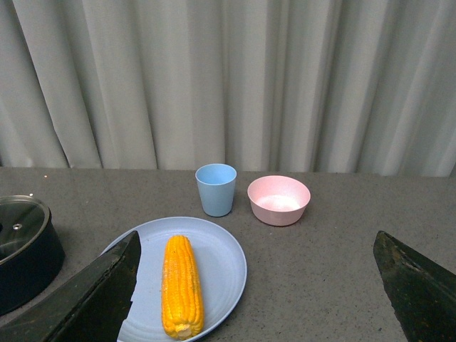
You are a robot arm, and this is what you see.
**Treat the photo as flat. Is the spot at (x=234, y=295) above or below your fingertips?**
below

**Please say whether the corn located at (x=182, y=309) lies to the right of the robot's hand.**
no

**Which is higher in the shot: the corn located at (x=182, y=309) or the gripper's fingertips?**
the gripper's fingertips

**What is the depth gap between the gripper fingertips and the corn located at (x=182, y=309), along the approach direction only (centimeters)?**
13.1 centimeters

